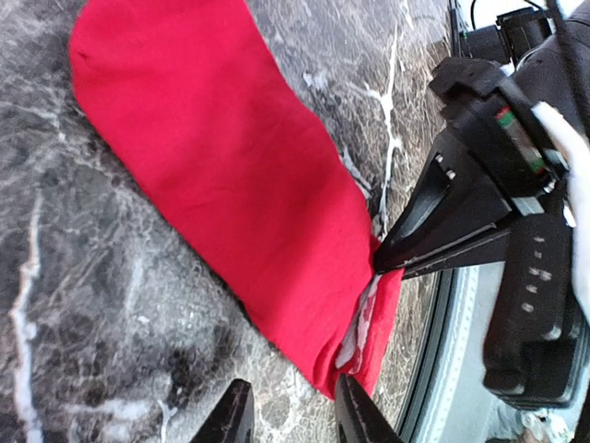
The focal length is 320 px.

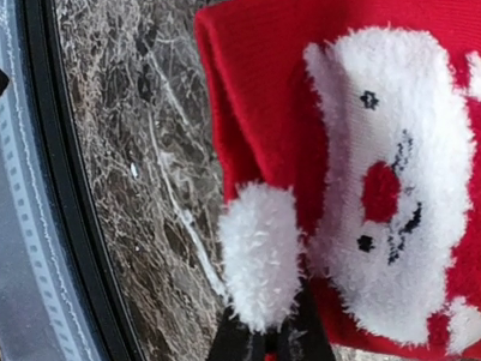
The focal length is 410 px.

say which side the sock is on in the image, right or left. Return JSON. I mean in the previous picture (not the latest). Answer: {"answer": "left"}
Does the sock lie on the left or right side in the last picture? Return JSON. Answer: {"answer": "right"}
